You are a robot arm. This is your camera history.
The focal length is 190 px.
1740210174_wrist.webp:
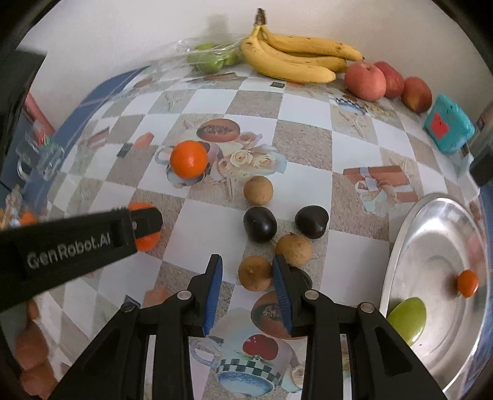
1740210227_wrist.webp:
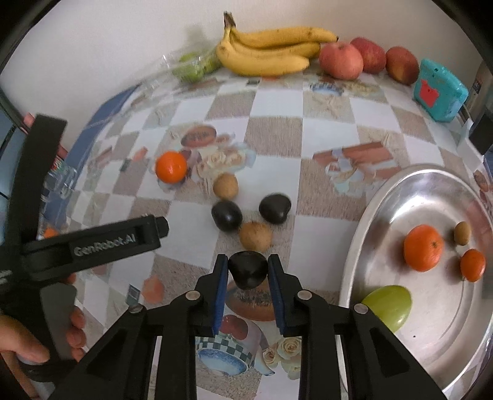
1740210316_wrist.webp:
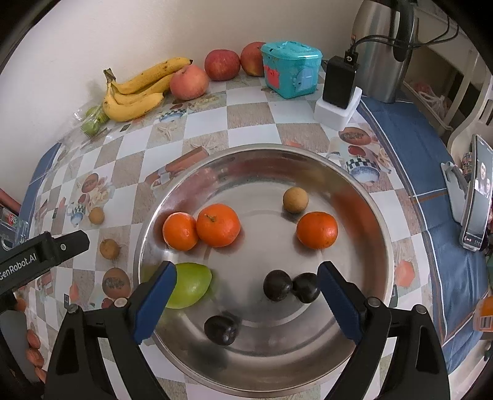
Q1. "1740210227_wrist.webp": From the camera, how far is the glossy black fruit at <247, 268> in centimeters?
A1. Roughly 11.6 centimetres from the viewpoint.

